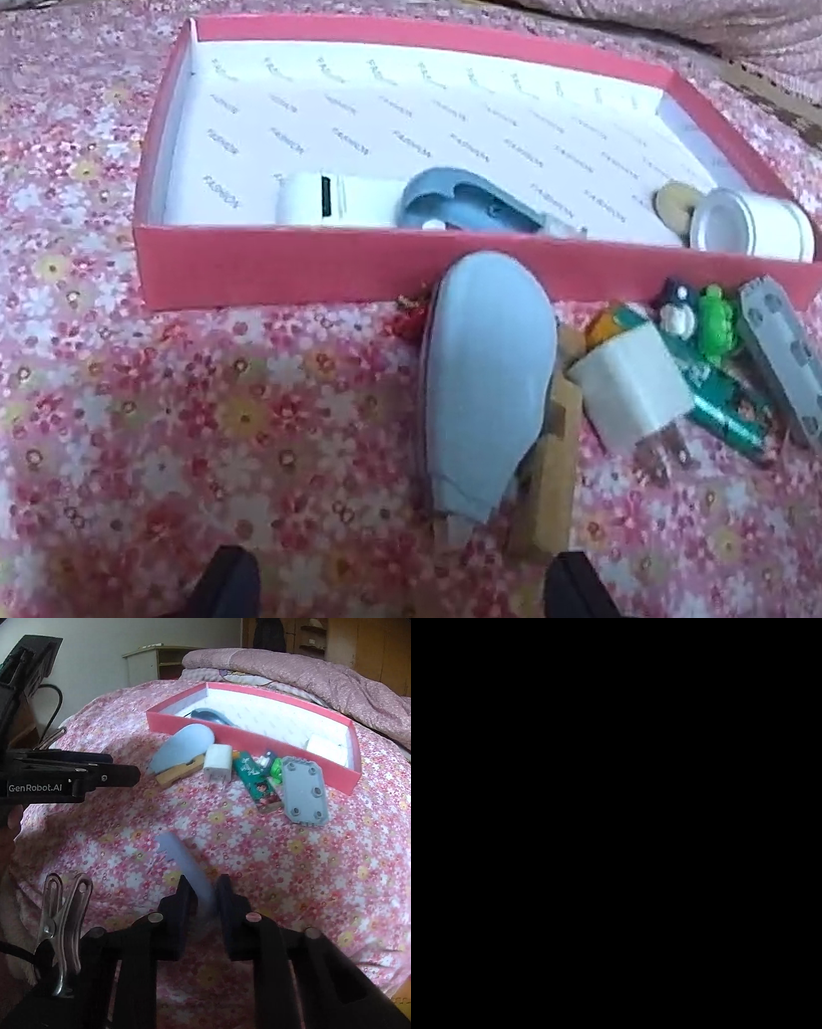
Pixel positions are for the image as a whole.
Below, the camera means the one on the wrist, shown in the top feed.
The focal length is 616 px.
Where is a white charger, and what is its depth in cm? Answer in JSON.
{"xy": [629, 390], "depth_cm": 16.0}
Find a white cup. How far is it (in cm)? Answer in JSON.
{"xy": [750, 224], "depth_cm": 20.3}
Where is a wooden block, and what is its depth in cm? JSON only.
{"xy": [549, 480], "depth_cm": 15.5}
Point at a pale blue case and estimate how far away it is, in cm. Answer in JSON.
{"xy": [484, 390], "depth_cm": 15.5}
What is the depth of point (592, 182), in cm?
26.0
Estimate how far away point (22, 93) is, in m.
0.248
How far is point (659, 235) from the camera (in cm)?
24.5
